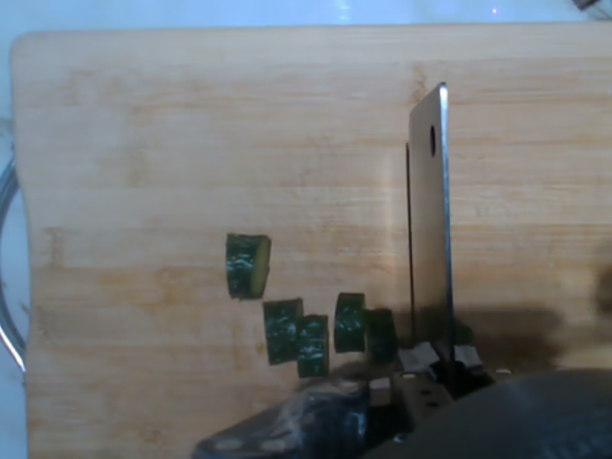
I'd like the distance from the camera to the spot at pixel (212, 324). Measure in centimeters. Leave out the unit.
29.6
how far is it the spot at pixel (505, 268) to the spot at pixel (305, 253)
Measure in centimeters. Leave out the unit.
10.0
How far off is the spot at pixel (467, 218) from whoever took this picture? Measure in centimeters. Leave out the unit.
28.3
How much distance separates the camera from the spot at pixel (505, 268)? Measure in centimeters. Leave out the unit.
28.2
